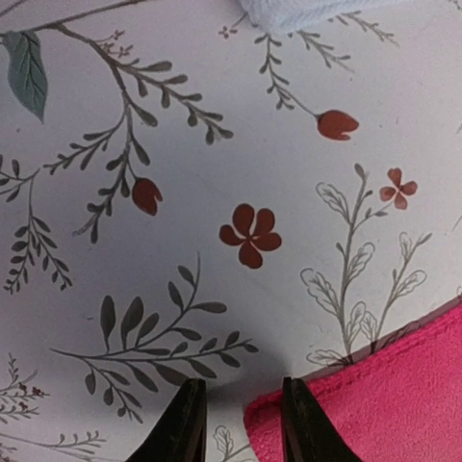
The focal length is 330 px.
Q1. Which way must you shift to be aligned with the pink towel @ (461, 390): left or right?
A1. Easy: right.

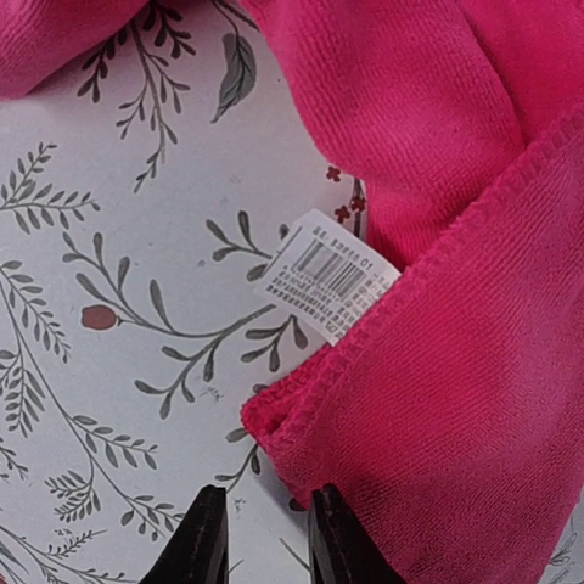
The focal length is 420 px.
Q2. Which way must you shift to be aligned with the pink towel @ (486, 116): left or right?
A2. Easy: right.

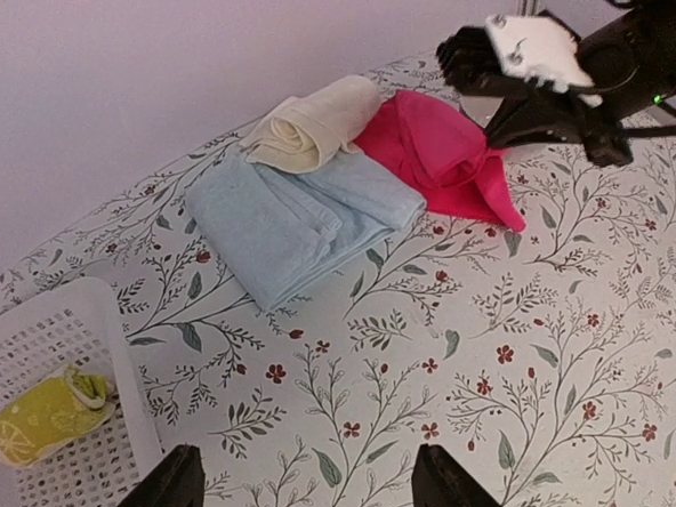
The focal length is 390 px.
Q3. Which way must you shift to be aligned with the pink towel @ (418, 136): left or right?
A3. Easy: right.

